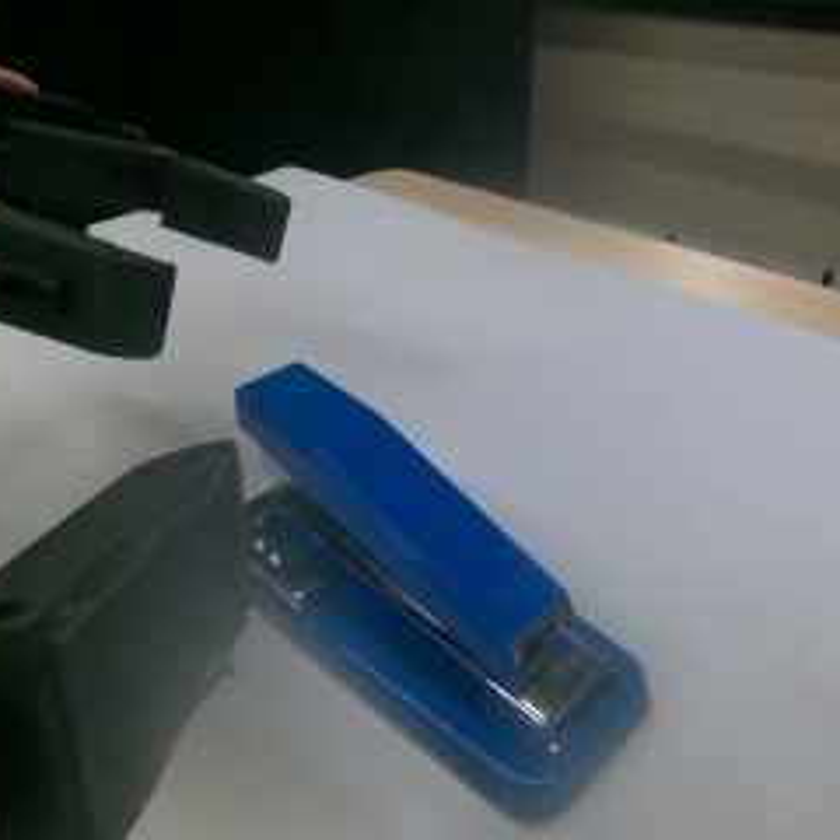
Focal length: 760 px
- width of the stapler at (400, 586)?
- About 5.8 centimetres.
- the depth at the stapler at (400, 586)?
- About 18.9 centimetres.
